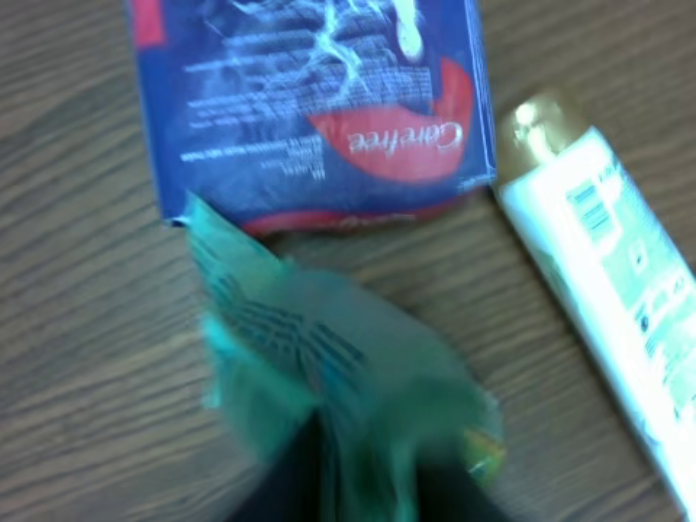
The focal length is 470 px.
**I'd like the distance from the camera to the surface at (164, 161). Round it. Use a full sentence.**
Measured from the camera, the surface at (164, 161) is 16cm away.

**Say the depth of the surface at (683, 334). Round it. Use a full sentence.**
In this image, the depth of the surface at (683, 334) is roughly 20cm.

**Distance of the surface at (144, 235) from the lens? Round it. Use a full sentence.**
The depth of the surface at (144, 235) is 22cm.

